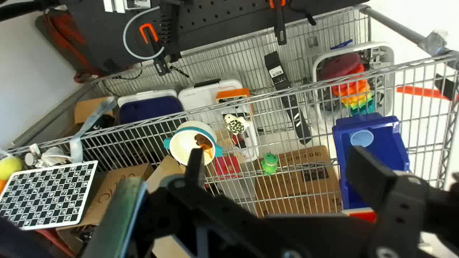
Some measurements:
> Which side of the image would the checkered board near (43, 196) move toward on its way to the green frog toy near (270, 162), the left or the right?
Right.
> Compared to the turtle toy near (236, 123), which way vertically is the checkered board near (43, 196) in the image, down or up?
Down.
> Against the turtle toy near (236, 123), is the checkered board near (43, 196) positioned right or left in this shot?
Left.
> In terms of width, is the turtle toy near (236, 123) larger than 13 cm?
Nope.
